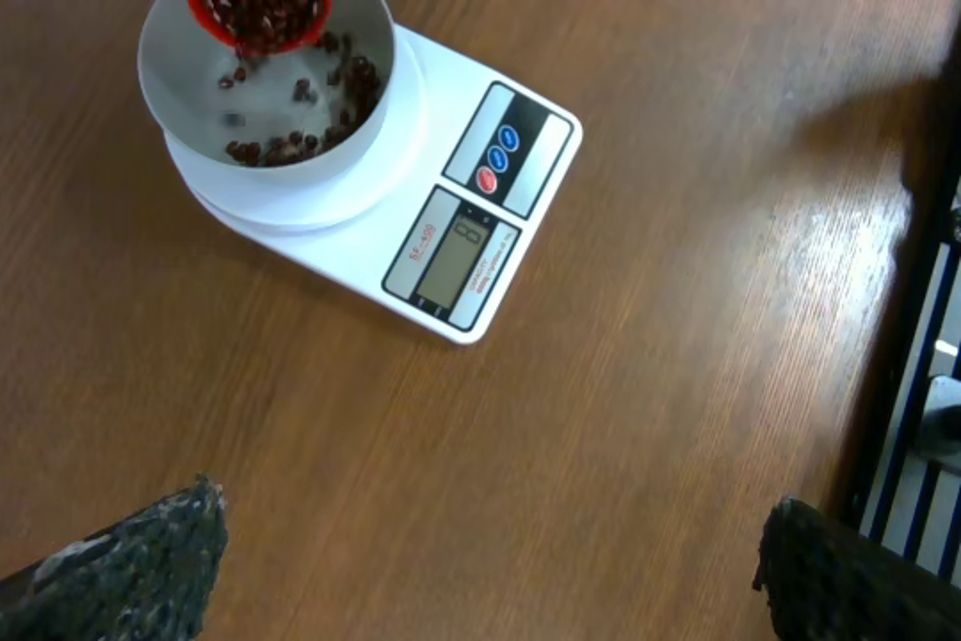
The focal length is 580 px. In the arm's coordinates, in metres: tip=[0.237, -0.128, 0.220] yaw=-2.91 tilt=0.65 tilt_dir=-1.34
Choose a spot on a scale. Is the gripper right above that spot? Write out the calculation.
Scale: at (417, 225)
Spot straight below the gripper: (497, 460)
Offset right in the image ~ -0.047 m
Offset up in the image ~ 0.128 m
Image right, in the arm's axes = (cos(yaw), sin(yaw)) = (cos(-2.91), sin(-2.91)) = (-0.973, -0.230)
Image up, in the arm's axes = (-sin(yaw), cos(yaw)) = (0.230, -0.973)
Move = offset right * image right + offset up * image up = -0.047 * (-0.973, -0.230) + 0.128 * (0.230, -0.973) = (0.075, -0.114) m
Goal = tip + move = (0.237, -0.128) + (0.075, -0.114) = (0.312, -0.242) m
Length of the move = sqrt(0.075**2 + (-0.114)**2) = 0.136 m
Lined up (within 0.02 m)? 0.136 >= 0.02, so no
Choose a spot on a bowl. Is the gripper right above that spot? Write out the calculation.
Bowl: at (207, 114)
Spot straight below the gripper: (497, 460)
Offset right in the image ~ -0.156 m
Offset up in the image ~ 0.178 m
Image right, in the arm's axes = (cos(yaw), sin(yaw)) = (cos(-2.91), sin(-2.91)) = (-0.973, -0.230)
Image up, in the arm's axes = (-sin(yaw), cos(yaw)) = (0.230, -0.973)
Move = offset right * image right + offset up * image up = -0.156 * (-0.973, -0.230) + 0.178 * (0.230, -0.973) = (0.193, -0.137) m
Goal = tip + move = (0.237, -0.128) + (0.193, -0.137) = (0.430, -0.265) m
Length of the move = sqrt(0.193**2 + (-0.137)**2) = 0.237 m
Lined up (within 0.02 m)? 0.237 >= 0.02, so no
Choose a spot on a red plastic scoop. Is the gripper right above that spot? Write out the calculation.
Red plastic scoop: at (210, 27)
Spot straight below the gripper: (497, 460)
Offset right in the image ~ -0.124 m
Offset up in the image ~ 0.180 m
Image right, in the arm's axes = (cos(yaw), sin(yaw)) = (cos(-2.91), sin(-2.91)) = (-0.973, -0.230)
Image up, in the arm's axes = (-sin(yaw), cos(yaw)) = (0.230, -0.973)
Move = offset right * image right + offset up * image up = -0.124 * (-0.973, -0.230) + 0.180 * (0.230, -0.973) = (0.162, -0.147) m
Goal = tip + move = (0.237, -0.128) + (0.162, -0.147) = (0.399, -0.275) m
Length of the move = sqrt(0.162**2 + (-0.147)**2) = 0.219 m
Lined up (within 0.02 m)? 0.219 >= 0.02, so no
